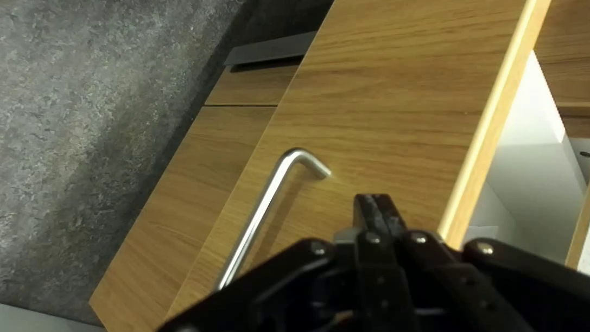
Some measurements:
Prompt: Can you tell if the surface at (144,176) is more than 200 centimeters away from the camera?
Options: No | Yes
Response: No

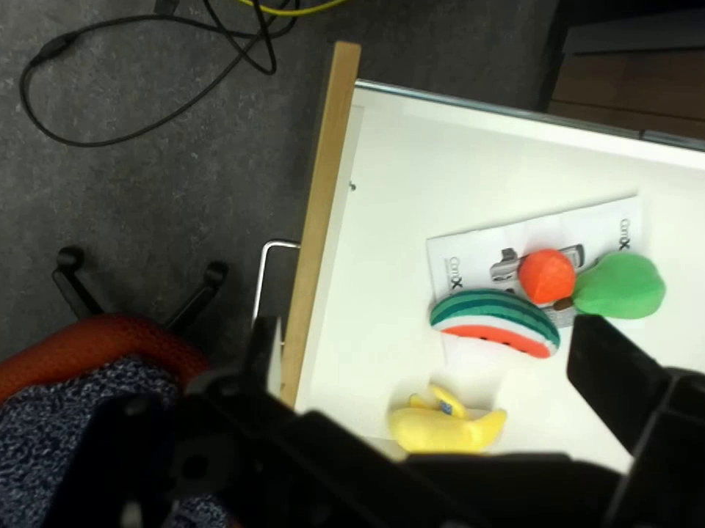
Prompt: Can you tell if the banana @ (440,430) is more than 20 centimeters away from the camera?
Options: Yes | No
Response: Yes

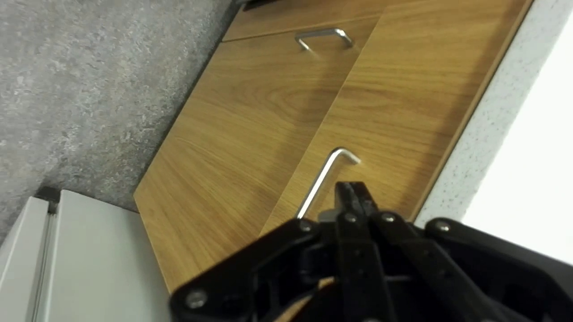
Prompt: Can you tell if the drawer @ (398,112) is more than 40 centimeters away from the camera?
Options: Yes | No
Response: No

